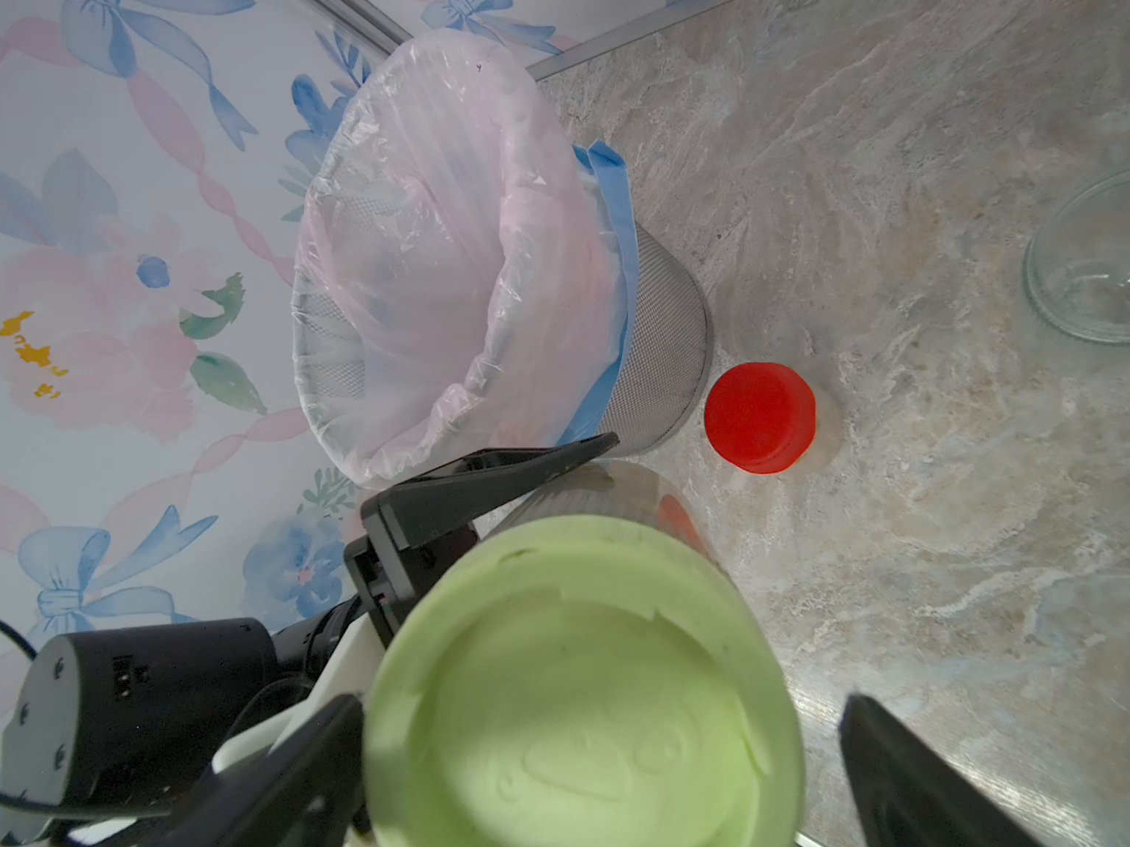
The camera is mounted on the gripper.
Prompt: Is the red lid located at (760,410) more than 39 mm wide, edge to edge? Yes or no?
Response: Yes

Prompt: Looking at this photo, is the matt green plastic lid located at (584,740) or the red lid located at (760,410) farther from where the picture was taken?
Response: The red lid.

